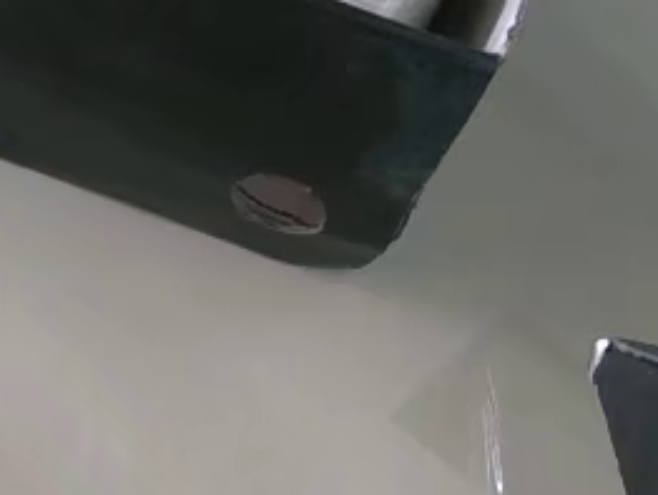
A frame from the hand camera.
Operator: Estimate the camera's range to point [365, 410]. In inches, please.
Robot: About 7.6 inches.
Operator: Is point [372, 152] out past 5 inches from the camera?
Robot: Yep.
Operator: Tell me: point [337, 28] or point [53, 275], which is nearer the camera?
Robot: Point [337, 28].
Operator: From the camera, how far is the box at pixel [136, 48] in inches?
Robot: About 6.7 inches.
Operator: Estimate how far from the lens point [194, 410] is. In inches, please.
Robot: About 7.3 inches.
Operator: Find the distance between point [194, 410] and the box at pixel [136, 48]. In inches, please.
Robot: About 2.7 inches.
